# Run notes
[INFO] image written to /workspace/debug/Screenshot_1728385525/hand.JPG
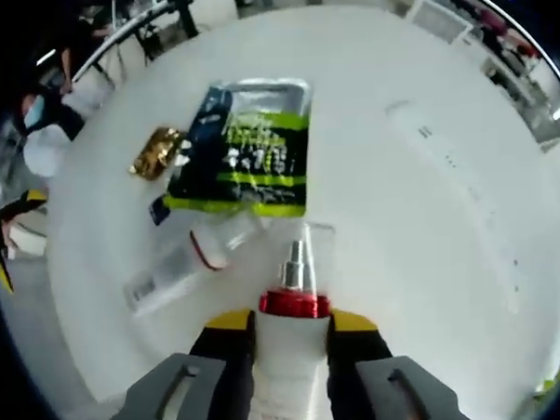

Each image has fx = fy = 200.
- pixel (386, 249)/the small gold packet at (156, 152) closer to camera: pixel (386, 249)
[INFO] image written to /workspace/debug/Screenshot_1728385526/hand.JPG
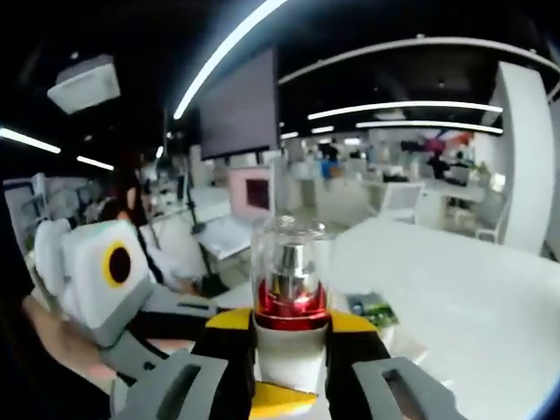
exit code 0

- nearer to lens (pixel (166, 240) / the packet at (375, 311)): the packet at (375, 311)
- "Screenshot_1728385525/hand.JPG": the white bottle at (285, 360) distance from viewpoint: 7.7 cm
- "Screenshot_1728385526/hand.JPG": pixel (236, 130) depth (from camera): 68.0 cm
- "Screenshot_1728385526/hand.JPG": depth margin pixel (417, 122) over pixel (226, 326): 321.7 cm
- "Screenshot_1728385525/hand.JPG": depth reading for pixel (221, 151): 15.8 cm
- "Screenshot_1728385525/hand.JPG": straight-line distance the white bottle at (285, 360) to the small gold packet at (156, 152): 21.0 cm
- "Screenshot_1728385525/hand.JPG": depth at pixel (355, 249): 12.8 cm
